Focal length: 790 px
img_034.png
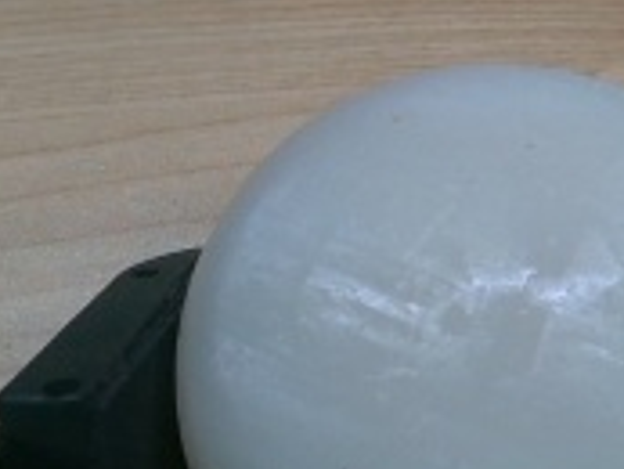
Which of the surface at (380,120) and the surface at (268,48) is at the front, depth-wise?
the surface at (380,120)
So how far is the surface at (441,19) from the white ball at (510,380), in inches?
~3.5 inches
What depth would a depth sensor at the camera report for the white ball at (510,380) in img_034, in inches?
~2.6 inches
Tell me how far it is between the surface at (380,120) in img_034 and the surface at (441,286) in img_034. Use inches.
~0.8 inches
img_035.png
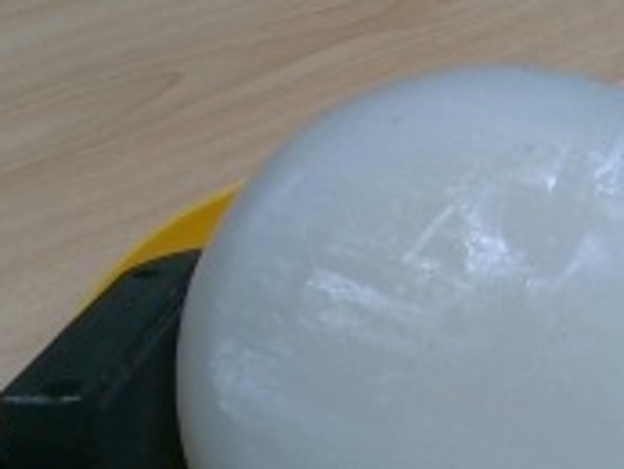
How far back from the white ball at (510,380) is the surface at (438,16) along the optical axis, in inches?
~8.7 inches
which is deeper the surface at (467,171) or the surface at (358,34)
the surface at (358,34)
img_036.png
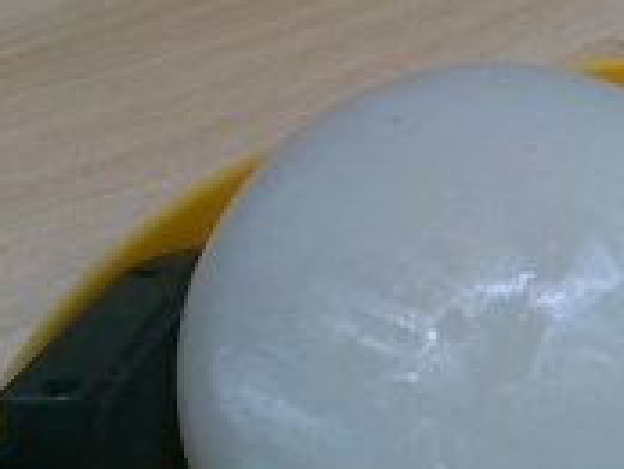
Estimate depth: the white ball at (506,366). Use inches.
~2.6 inches
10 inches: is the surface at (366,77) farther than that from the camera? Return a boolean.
false
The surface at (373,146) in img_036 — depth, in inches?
~3.1 inches
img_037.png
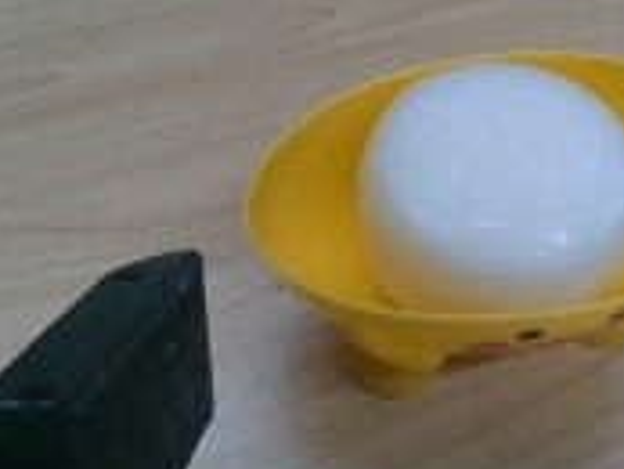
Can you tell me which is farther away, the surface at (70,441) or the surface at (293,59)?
the surface at (293,59)
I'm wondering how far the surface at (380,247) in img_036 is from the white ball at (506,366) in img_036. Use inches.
~0.6 inches
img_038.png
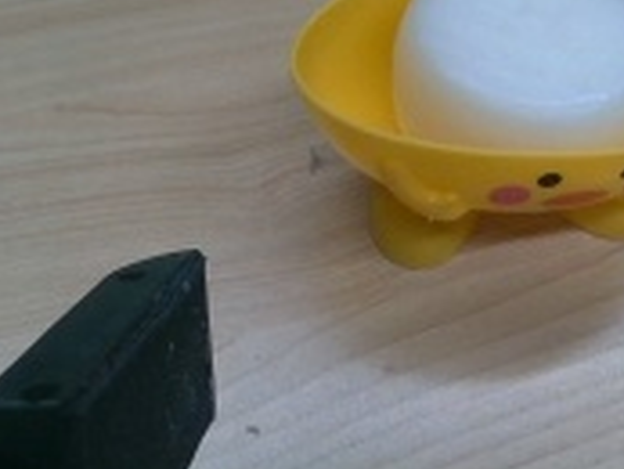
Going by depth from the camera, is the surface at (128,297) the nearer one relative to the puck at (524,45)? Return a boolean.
true
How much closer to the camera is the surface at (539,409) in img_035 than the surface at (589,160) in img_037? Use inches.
4.0 inches
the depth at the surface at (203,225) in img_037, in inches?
~9.4 inches
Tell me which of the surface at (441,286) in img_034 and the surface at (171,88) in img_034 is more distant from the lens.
the surface at (171,88) in img_034
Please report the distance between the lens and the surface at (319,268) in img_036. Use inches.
~2.8 inches
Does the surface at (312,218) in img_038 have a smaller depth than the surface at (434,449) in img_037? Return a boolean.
false
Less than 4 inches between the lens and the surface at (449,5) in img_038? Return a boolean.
false
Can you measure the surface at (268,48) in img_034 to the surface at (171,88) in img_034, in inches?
~0.7 inches
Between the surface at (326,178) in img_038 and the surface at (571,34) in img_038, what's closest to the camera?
the surface at (571,34) in img_038
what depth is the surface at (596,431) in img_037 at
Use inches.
~7.9 inches
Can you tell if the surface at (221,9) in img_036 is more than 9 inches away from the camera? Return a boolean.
false
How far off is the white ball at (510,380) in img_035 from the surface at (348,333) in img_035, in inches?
~0.6 inches
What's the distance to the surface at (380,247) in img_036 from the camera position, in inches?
~2.8 inches
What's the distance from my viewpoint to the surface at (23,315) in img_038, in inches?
~8.4 inches
